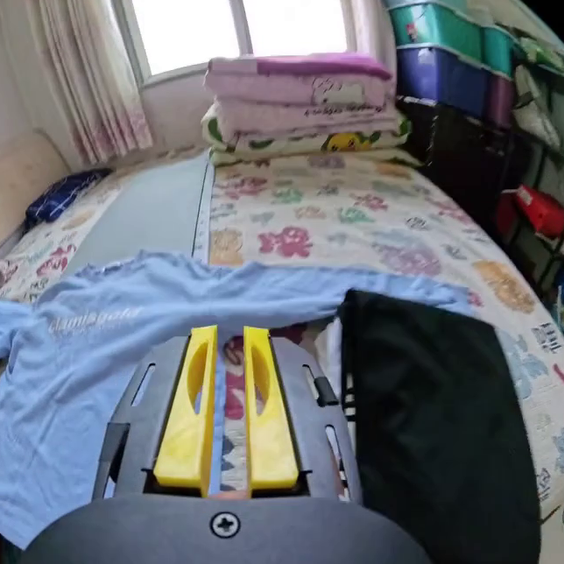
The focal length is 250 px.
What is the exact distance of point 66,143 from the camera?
156.8cm

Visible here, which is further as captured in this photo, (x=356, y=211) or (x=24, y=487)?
(x=356, y=211)

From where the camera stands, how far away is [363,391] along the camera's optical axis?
309 mm

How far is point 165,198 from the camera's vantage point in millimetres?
1070

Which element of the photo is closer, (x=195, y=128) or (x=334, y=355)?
(x=334, y=355)

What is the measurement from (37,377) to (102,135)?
2.12 m

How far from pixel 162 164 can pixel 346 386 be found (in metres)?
1.94

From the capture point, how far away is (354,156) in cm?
131.9

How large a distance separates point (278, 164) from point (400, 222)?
739mm

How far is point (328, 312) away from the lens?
480 millimetres

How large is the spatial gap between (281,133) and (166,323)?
1.16 meters

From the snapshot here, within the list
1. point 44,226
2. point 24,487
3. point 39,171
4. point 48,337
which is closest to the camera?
point 24,487

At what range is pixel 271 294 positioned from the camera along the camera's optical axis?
0.60 m

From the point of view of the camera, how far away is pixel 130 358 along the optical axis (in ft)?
1.42

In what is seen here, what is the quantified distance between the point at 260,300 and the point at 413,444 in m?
0.43

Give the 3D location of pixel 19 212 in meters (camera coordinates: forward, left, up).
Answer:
(1.165, 1.908, 0.687)

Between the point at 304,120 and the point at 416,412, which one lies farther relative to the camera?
the point at 304,120

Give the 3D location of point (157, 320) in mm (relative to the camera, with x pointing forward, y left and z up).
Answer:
(510, 283, -80)

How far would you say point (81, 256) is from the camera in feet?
2.54

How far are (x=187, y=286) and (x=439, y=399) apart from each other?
57.4cm

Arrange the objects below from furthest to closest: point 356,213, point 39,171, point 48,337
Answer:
point 39,171
point 356,213
point 48,337

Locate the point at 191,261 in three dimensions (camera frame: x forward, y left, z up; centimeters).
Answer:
(67.1, 25.2, 6.5)

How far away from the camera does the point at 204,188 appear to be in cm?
110.3
